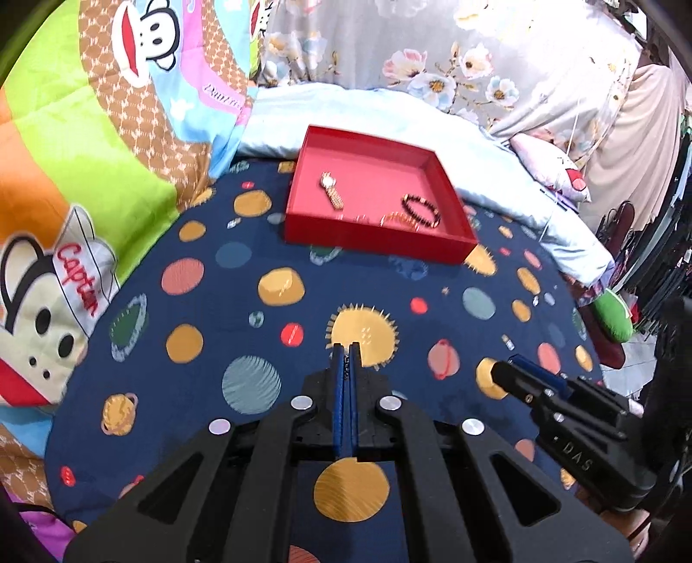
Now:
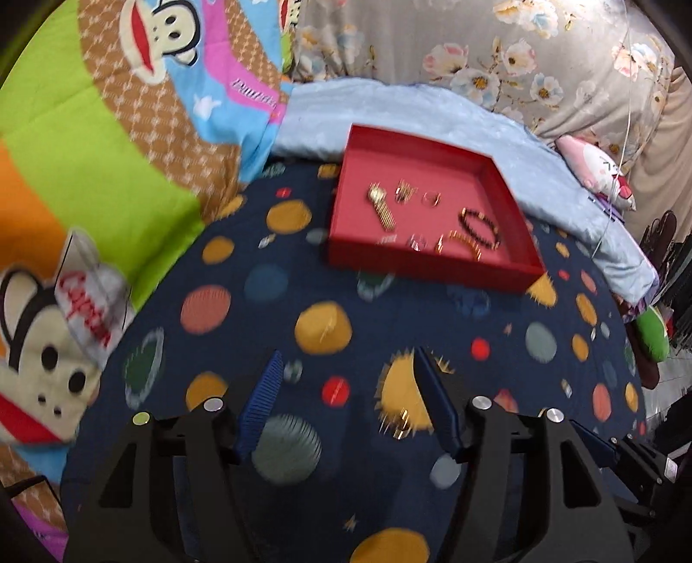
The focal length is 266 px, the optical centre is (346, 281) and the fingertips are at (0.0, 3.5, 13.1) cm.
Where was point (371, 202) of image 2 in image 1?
[323, 187]
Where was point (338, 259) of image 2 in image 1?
[293, 231]
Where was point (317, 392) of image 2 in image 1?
[276, 334]
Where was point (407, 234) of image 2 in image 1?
[353, 214]
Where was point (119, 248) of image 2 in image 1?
[110, 225]
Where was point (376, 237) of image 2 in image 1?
[326, 214]
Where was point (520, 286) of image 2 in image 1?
[458, 258]
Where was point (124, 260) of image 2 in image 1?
[113, 236]
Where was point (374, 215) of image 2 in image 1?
[325, 198]
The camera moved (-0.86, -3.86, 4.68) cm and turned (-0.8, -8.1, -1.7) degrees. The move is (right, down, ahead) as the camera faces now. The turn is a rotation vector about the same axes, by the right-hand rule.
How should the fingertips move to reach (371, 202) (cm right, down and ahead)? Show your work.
Same point in image 1: (323, 187)
Lens distortion: too large to triangulate
Depth: about 32.6 cm
Right of the camera: about 3.2 cm
Down from the camera: about -10.1 cm
Offset = (right, down, depth) - fingertips = (3.2, -10.1, 32.6) - (0.0, 3.5, 13.1) = (3.2, -13.6, 19.5) cm
Is that point where the fingertips would close? no
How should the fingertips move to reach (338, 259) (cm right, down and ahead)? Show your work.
Same point in image 1: (293, 231)
Lens distortion: small
Without the rotation = (293, 231) rotated by (0.8, 8.1, 1.7) degrees = (333, 227)
Parallax in y = 227 - 259 = -32 px
Pixels from centre = 227 - 281 = -54 px
Depth = (focal length * move down - pixels from centre * move ahead) / parallax = (266 * (-3.86) - (-54) * 4.68) / (-32) = (-1026.76 - (-252.72)) / (-32) = -774.04 / (-32) = 24.2 cm
Right of the camera = (x - centre x) * depth / focal length = (338 - 346) * 24.2 / 266 = -0.7 cm
Down from the camera = (y - centre y) * depth / focal length = (259 - 281) * 24.2 / 266 = -2.0 cm
Offset = (right, down, depth) - fingertips = (-0.7, -2.0, 24.2) - (0.0, 3.5, 13.1) = (-0.7, -5.5, 11.1) cm
Is that point where the fingertips would close? no
